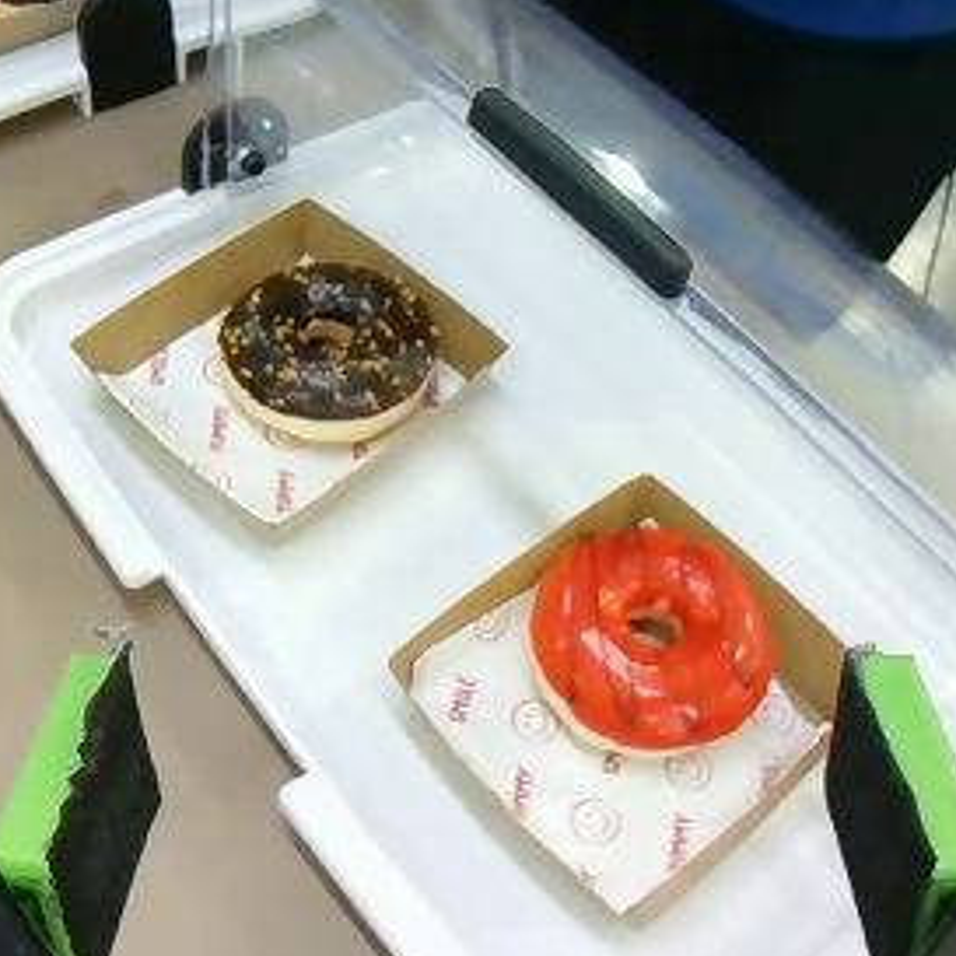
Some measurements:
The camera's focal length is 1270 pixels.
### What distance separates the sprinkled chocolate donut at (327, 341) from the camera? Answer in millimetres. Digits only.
545

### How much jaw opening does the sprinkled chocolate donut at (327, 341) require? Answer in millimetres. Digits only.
92

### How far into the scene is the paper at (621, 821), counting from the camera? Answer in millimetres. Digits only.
434

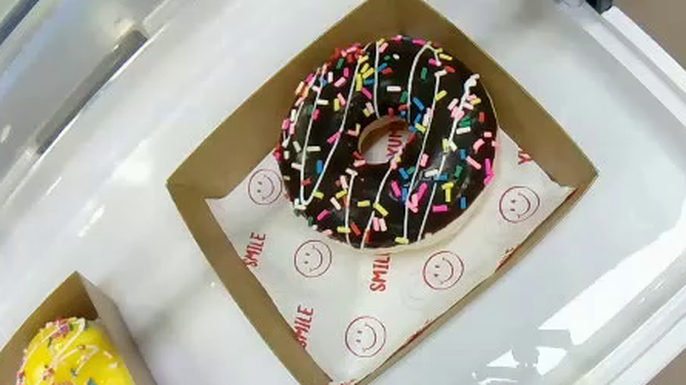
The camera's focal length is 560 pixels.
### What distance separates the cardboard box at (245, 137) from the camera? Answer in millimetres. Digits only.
248

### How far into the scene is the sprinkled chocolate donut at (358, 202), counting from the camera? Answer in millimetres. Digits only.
212

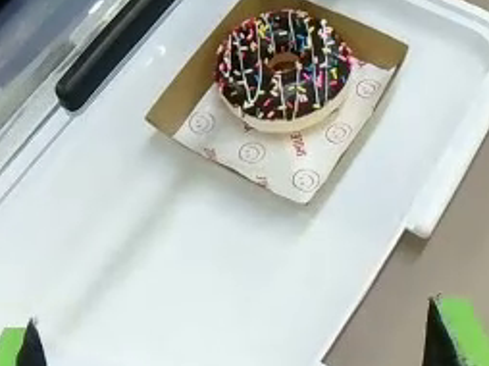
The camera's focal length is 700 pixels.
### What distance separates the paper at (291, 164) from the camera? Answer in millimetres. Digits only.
465

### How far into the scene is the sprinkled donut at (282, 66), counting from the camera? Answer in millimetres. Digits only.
485

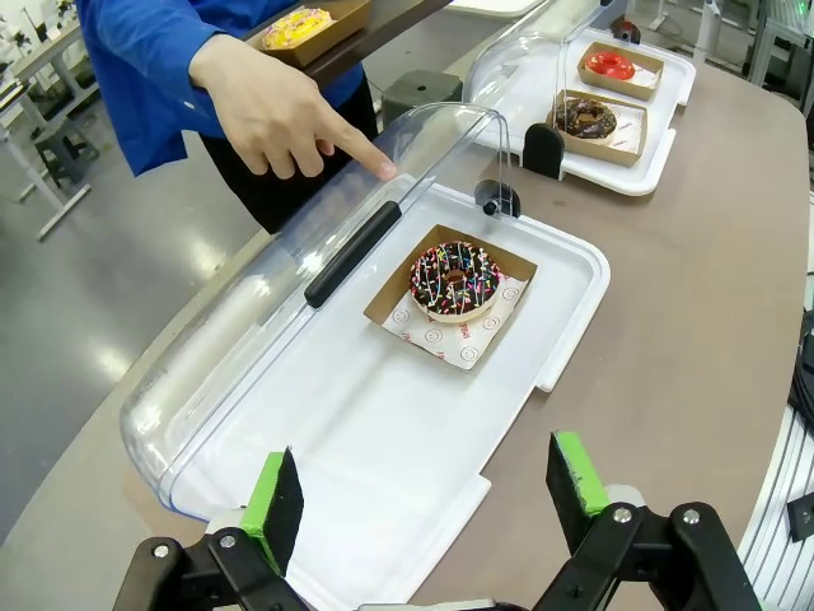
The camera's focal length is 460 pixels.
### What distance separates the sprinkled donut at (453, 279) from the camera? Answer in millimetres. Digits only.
488

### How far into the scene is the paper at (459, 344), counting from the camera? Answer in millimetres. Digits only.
463

